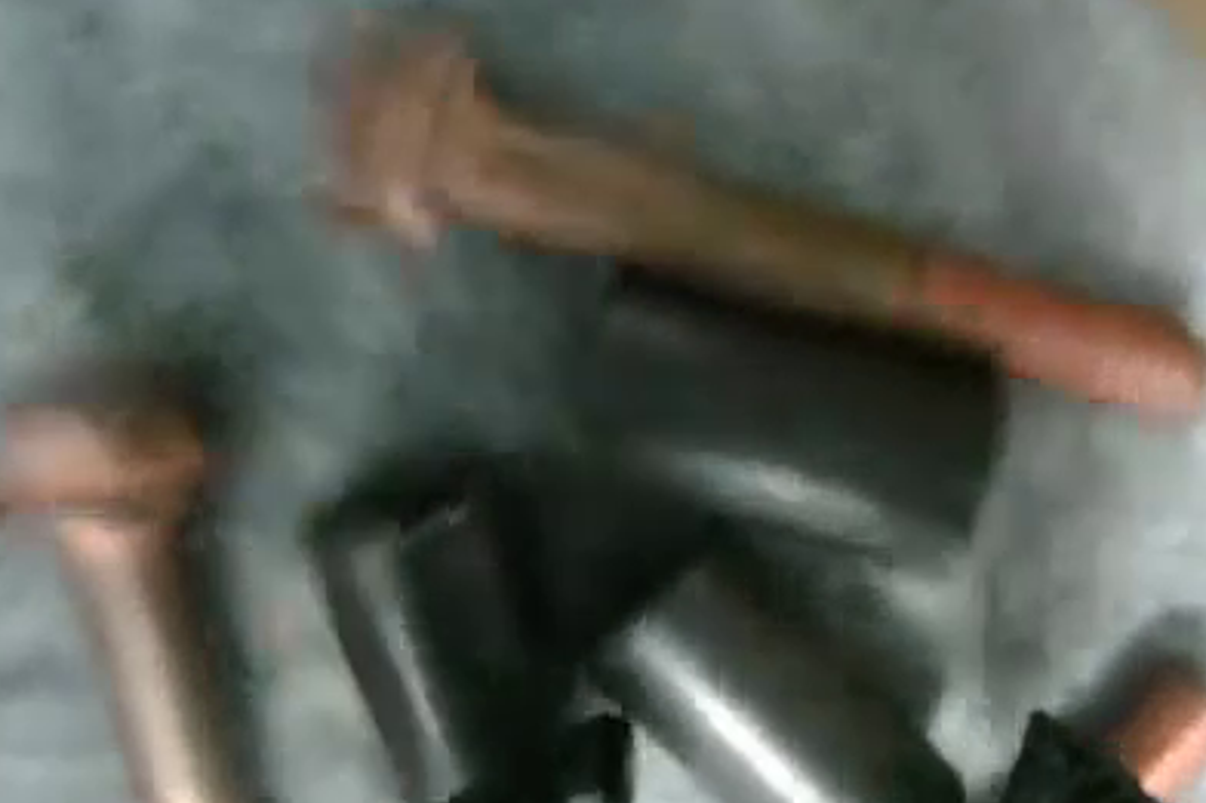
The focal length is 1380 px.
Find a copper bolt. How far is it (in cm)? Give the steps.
Position in the image: (432, 155)
Endpoints: (344, 107), (1185, 413)
Size in pixels = √((1185 - 344)² + (413 - 107)²) = 895 px
Actual size ≈ 7.1 cm
Depth = focal length · actual size / size in pixels = 1380 · 7.1 / 895 = 10.9 cm
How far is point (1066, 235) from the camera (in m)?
0.118
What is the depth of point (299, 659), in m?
0.126
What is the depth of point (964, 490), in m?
0.110
